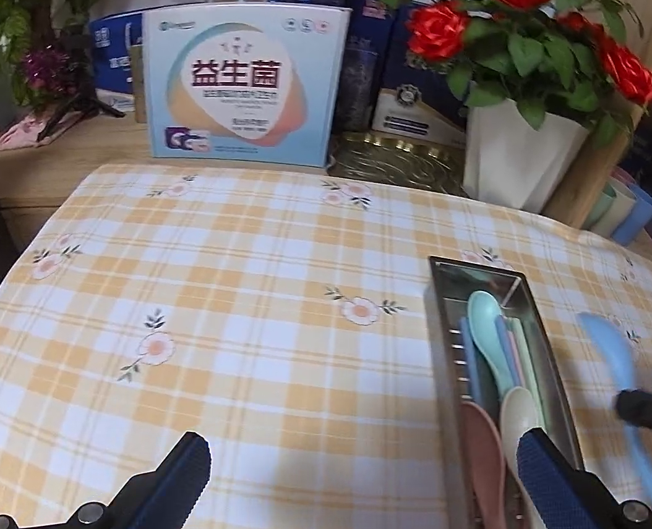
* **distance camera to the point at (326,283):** 33.5 cm
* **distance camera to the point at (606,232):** 51.7 cm
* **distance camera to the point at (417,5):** 50.8 cm
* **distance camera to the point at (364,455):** 22.2 cm
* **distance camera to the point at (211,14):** 40.1 cm
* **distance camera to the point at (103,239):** 35.2 cm
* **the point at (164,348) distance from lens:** 26.7 cm
